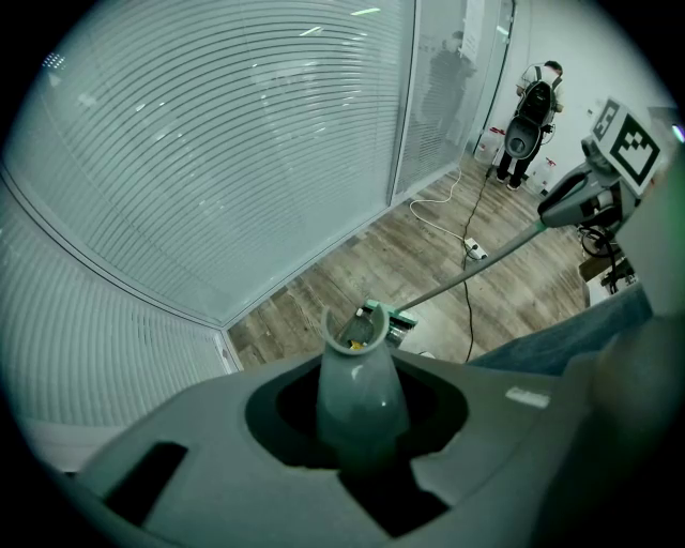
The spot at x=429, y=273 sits 80.6 cm from the camera.
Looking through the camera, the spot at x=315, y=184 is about 57.2 cm away.
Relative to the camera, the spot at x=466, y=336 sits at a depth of 63.8 cm.
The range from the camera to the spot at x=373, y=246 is 90.3 cm.
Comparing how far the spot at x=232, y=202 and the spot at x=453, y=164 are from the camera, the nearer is the spot at x=232, y=202.
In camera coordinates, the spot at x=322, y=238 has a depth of 83.3 cm.
